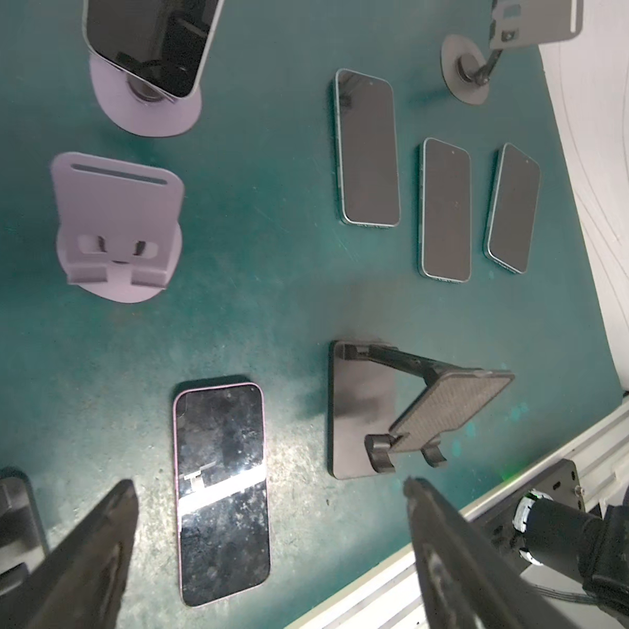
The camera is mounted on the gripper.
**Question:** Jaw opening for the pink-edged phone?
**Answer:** 7 centimeters.

